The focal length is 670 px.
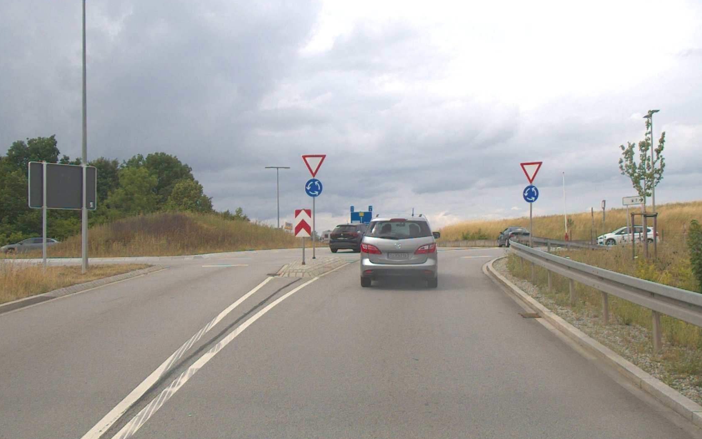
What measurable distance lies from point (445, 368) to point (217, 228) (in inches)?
1505

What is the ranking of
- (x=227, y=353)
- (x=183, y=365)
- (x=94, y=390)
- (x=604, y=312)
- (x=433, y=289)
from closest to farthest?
1. (x=94, y=390)
2. (x=183, y=365)
3. (x=227, y=353)
4. (x=604, y=312)
5. (x=433, y=289)

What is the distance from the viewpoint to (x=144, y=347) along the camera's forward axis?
8168mm

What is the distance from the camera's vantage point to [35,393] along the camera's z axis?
5972mm

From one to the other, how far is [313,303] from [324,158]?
1009cm

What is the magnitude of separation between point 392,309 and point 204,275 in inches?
350

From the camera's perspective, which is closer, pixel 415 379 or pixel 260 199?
pixel 415 379

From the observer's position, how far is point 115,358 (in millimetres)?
7496

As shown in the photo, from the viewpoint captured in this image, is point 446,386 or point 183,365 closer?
point 446,386

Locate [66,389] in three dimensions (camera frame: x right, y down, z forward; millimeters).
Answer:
(-2633, 1495, 6185)

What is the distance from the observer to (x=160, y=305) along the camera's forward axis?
12226mm

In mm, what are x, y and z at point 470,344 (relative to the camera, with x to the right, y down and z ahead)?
(1531, 1526, 8677)

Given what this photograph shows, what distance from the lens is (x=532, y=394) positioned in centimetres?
617

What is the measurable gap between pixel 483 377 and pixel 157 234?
35.4 m

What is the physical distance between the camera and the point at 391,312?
11.5 metres

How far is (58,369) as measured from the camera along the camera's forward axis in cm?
696

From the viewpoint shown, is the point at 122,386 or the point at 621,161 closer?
the point at 122,386

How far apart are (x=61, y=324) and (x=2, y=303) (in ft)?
7.51

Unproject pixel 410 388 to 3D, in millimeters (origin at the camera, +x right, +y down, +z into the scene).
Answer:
(559, 1508, 6322)

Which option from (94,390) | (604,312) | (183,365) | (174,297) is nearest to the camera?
(94,390)

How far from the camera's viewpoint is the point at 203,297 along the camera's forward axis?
13.7 meters

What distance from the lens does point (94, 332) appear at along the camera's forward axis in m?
9.22

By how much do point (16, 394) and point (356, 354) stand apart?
360 cm
